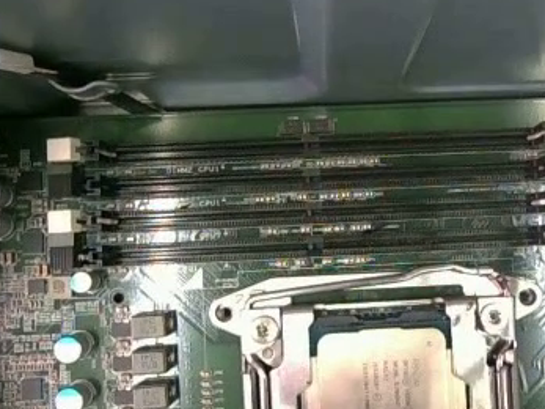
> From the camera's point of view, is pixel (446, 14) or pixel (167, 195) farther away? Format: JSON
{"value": "pixel (167, 195)"}
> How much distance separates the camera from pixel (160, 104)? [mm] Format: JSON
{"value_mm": 202}
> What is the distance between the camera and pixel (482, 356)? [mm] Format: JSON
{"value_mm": 182}
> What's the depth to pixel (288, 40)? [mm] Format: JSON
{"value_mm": 149}
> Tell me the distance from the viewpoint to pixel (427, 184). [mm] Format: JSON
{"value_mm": 192}
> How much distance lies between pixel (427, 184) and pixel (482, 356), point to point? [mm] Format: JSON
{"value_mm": 55}
